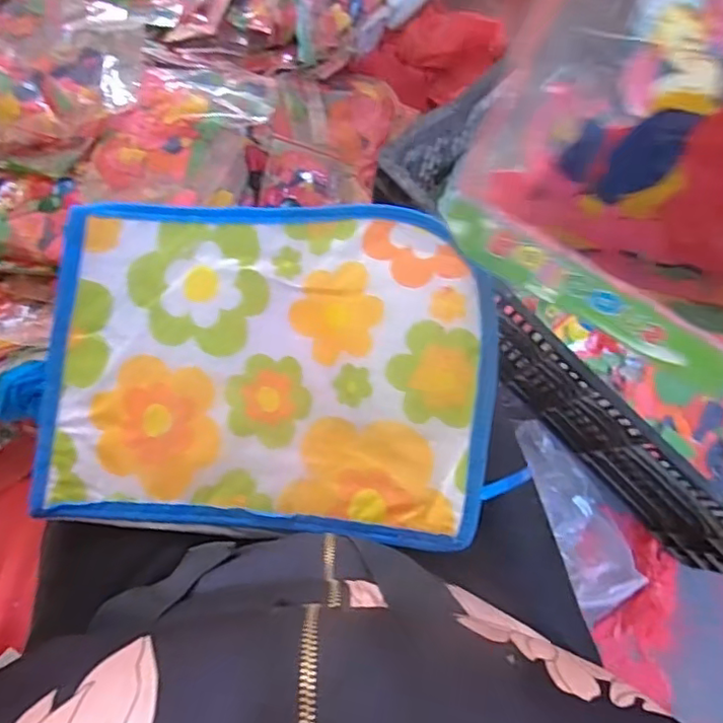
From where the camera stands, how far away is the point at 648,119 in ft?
0.83

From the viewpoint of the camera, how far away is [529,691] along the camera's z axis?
0.688ft

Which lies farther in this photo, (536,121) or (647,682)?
(647,682)

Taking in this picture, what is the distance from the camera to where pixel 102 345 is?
0.36m

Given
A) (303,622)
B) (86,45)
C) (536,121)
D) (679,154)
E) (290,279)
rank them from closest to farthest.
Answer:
(303,622), (679,154), (536,121), (290,279), (86,45)

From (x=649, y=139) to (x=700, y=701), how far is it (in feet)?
2.57

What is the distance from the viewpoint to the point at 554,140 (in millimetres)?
282

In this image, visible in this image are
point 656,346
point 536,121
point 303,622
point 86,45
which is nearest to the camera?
point 303,622

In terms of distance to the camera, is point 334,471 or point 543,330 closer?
point 334,471

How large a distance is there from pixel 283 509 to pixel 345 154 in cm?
64.2

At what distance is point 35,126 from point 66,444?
1.928 ft

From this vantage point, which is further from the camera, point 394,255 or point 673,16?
point 394,255

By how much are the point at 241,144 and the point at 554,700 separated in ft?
2.43

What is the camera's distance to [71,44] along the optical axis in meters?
0.82

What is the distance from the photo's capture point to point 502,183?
1.033 feet

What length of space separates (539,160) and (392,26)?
0.75m

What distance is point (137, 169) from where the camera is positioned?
78.2 cm

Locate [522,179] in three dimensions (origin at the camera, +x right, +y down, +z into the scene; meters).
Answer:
(0.081, -0.091, 0.305)

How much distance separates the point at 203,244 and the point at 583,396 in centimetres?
44.8

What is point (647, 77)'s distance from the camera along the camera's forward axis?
24.4 cm

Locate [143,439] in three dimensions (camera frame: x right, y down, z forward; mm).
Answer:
(-130, 47, 361)

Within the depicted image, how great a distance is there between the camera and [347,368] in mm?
363

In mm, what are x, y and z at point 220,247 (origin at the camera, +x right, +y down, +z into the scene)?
(-89, -72, 383)
